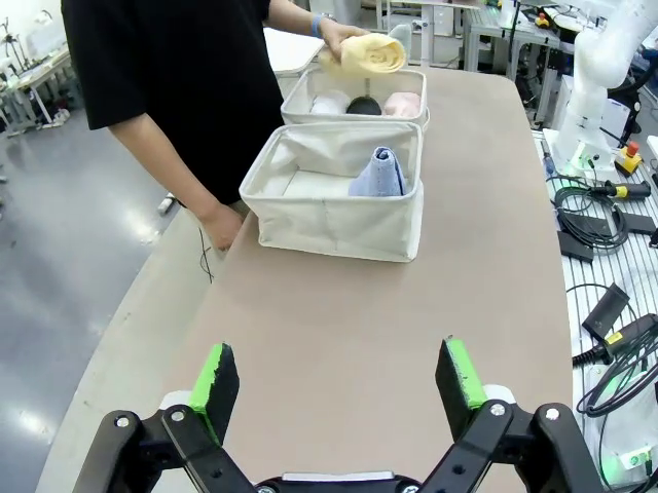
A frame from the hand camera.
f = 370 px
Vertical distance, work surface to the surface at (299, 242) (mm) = 23
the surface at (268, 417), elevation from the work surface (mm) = 0
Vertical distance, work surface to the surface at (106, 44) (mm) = 383
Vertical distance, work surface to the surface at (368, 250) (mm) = 22
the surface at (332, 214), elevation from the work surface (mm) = 101
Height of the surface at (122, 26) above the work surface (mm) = 401
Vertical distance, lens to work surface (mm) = 491
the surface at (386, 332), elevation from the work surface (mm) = 0
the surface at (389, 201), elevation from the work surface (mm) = 135
